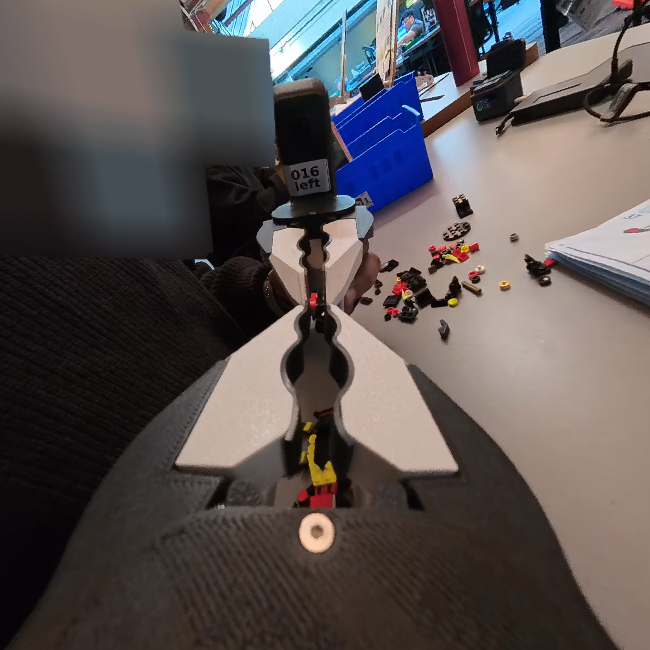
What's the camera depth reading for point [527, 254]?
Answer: 25.1 cm
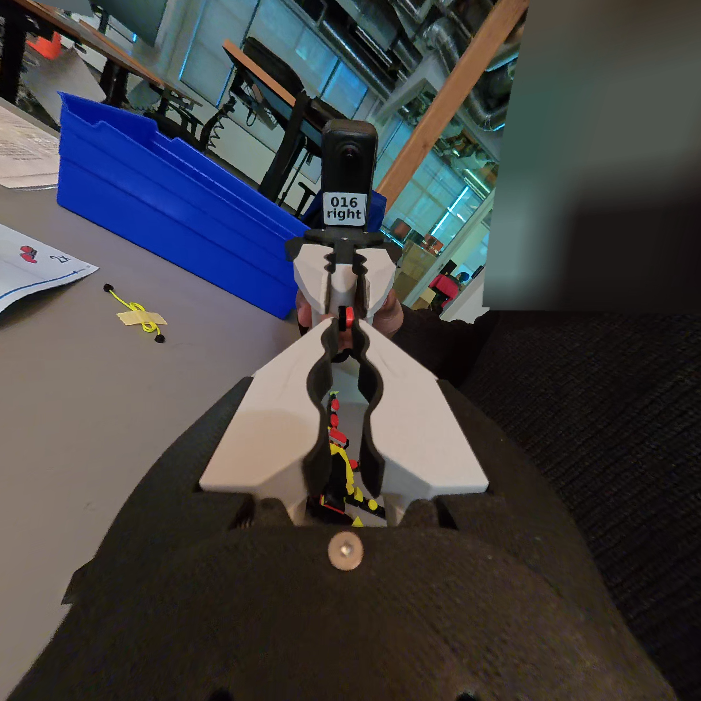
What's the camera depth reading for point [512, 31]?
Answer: 223.7 cm
